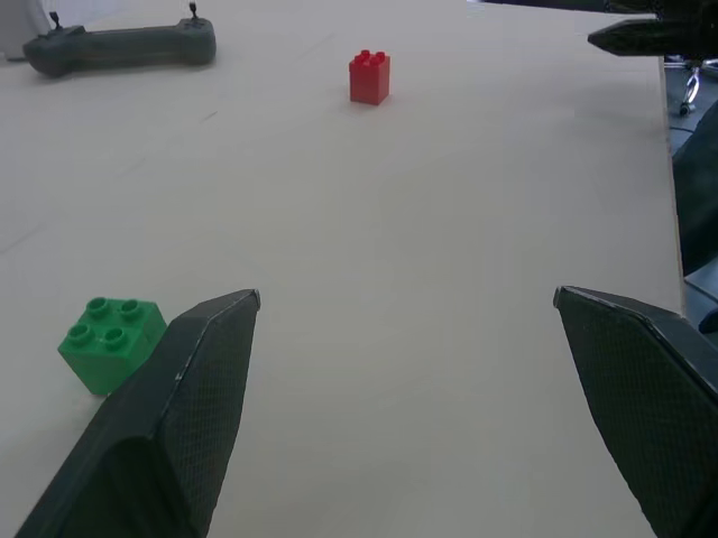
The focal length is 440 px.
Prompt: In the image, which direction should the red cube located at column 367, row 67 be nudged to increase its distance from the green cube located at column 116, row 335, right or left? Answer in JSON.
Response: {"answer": "right"}

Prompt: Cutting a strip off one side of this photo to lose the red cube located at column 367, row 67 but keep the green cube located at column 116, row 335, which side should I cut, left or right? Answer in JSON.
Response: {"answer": "right"}

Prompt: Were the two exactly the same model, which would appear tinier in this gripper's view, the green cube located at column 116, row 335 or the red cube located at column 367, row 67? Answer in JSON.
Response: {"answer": "the red cube"}

